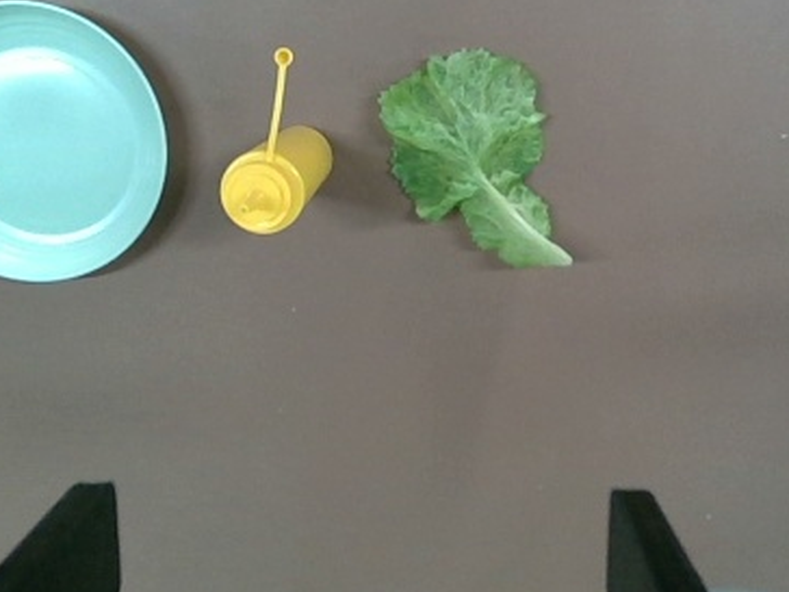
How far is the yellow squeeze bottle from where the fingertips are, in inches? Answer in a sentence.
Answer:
The yellow squeeze bottle lies roughly 12.4 inches from the fingertips.
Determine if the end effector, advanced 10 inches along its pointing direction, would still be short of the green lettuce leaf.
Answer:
Yes
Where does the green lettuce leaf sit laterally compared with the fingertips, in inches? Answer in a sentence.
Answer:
The off-center distance of the green lettuce leaf from the gripper centerline is 1.5 inches to the right.
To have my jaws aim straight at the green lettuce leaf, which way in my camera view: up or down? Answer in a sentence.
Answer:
Pointing the TCP at the green lettuce leaf means moving it in the image up.
